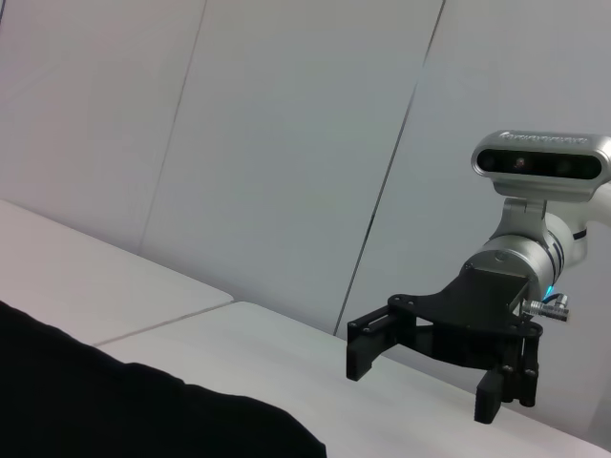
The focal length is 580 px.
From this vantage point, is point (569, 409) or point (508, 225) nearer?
point (508, 225)

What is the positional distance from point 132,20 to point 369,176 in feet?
1.628

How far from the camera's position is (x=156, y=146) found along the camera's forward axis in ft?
3.325

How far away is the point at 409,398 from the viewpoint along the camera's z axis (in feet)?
2.461

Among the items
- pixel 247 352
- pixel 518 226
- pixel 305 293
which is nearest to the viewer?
pixel 518 226

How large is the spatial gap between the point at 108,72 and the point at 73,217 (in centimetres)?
26.9

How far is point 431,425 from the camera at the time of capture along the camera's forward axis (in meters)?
0.686

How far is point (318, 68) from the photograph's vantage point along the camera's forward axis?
92.1 centimetres

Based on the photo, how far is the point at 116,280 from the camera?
2.805ft

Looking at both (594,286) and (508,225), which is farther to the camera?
(594,286)

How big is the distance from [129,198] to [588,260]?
74.6cm

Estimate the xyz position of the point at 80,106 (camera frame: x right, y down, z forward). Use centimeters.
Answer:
(-38.9, -22.5, 104.7)

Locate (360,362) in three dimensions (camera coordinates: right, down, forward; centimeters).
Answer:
(4.3, 9.2, 41.2)

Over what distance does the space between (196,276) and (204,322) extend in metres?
0.226

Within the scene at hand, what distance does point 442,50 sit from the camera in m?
0.868

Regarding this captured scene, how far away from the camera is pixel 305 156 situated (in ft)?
3.077

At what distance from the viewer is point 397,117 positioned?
2.925 feet

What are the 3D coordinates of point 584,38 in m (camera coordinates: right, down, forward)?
(0.397, -0.270, 0.816)

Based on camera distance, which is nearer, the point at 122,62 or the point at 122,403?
the point at 122,403

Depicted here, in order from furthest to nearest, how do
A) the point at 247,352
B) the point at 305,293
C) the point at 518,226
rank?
the point at 305,293 → the point at 247,352 → the point at 518,226

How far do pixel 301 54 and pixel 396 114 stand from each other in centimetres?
18.1

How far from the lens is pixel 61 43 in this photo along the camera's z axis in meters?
1.051

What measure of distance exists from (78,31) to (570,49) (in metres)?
0.806
